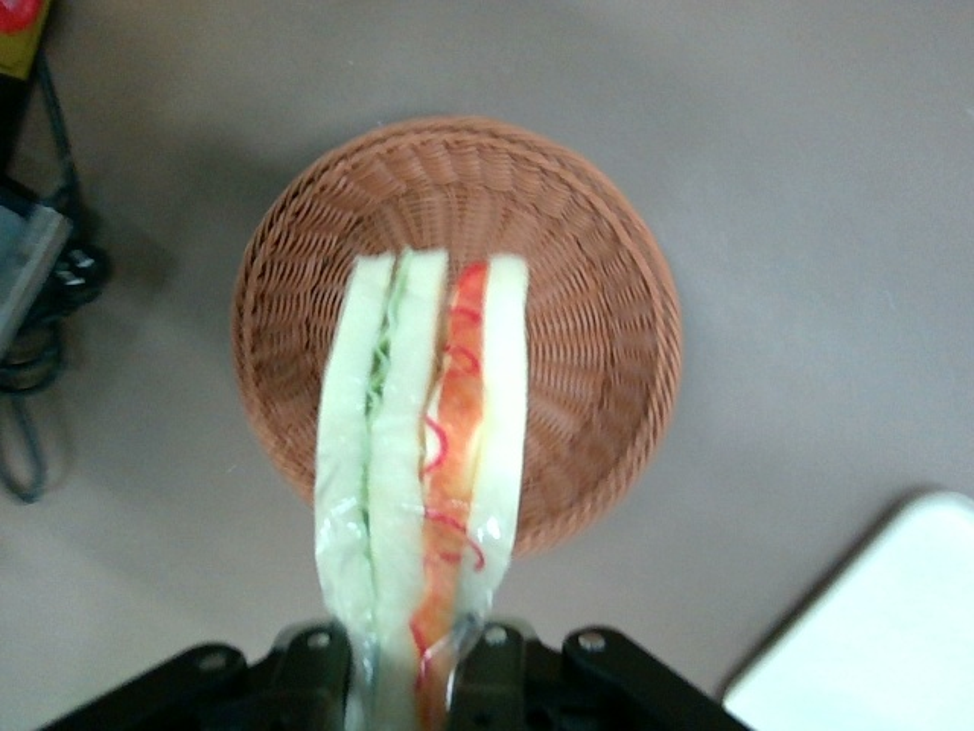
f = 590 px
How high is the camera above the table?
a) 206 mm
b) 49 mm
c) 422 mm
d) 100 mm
c) 422 mm
